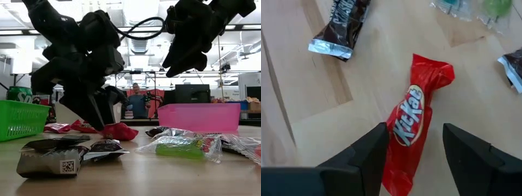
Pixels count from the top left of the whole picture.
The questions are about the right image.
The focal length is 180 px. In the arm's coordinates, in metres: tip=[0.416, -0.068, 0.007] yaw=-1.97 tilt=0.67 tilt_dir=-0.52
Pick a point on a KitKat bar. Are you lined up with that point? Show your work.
KitKat bar: at (409, 122)
Spot straight below the gripper: (415, 130)
Error right in the image ≈ -0.005 m
Error up in the image ≈ 0.002 m
Image right, in the arm's axes = (cos(yaw), sin(yaw)) = (cos(-1.97), sin(-1.97)) = (-0.389, -0.921)
Image up, in the arm's axes = (-sin(yaw), cos(yaw)) = (0.921, -0.389)
Move = error right × image right + error up × image up = -0.005 × (-0.389, -0.921) + 0.002 × (0.921, -0.389) = (0.004, 0.004) m
New position = tip + move = (0.416, -0.068) + (0.004, 0.004) = (0.420, -0.064) m
Length of the move = √(0.004² + 0.004²) = 0.006 m
Lined up (within 0.02 m)? 0.006 < 0.02, so yes
